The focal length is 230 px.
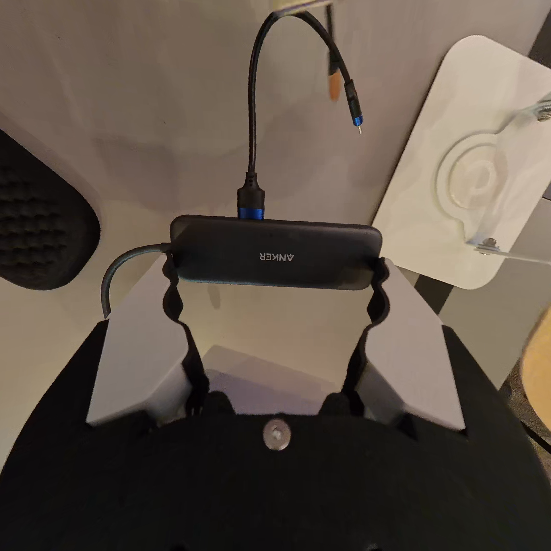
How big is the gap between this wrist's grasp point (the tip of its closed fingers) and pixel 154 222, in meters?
0.177

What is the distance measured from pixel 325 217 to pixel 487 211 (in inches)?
7.06

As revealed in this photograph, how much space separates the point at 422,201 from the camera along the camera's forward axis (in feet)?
0.842

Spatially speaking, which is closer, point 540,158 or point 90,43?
point 90,43

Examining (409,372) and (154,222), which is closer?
(409,372)

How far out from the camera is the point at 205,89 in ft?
0.747

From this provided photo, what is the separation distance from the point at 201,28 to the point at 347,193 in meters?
0.207

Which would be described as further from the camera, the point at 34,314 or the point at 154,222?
the point at 34,314

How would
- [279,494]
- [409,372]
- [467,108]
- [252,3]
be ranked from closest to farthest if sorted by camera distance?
[279,494]
[409,372]
[252,3]
[467,108]

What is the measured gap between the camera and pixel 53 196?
0.756ft

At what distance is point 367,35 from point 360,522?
0.334 metres

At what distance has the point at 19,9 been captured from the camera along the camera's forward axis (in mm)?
208

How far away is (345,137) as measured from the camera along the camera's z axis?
0.794 ft

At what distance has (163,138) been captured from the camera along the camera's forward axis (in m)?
0.237

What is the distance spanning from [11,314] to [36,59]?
0.273m

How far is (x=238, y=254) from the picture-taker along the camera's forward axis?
5.27 inches

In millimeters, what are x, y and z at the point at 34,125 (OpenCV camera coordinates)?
(-241, -149, 231)

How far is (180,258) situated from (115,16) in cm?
25.6

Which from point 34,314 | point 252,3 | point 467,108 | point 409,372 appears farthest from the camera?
point 34,314

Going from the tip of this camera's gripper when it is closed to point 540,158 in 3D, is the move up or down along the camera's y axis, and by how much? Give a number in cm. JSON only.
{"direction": "up", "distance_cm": 11.0}

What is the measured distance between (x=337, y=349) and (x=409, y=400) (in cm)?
25.8

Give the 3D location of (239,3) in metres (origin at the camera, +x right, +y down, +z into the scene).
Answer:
(-0.033, -0.249, 0.211)

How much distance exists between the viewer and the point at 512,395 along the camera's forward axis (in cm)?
123.2

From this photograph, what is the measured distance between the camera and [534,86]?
0.231 meters

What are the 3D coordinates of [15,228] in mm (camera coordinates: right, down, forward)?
(-266, -48, 237)

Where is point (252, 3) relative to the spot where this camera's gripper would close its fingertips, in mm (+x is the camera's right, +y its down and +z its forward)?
(-21, -234, 59)

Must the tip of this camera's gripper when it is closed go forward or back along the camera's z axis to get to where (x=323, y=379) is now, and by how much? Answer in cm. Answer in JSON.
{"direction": "forward", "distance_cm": 16.3}
